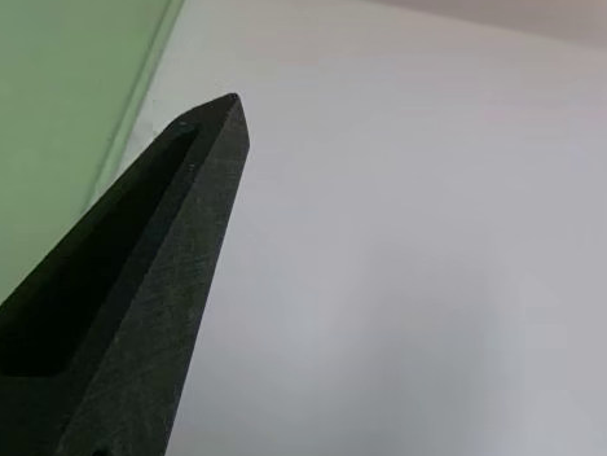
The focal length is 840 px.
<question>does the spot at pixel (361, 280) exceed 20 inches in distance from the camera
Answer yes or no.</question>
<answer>no</answer>
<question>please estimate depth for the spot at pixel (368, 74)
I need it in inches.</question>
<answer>13.3 inches</answer>
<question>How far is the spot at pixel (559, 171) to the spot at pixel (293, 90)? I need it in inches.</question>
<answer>4.3 inches</answer>
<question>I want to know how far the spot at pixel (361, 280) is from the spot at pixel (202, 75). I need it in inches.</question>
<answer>4.1 inches</answer>
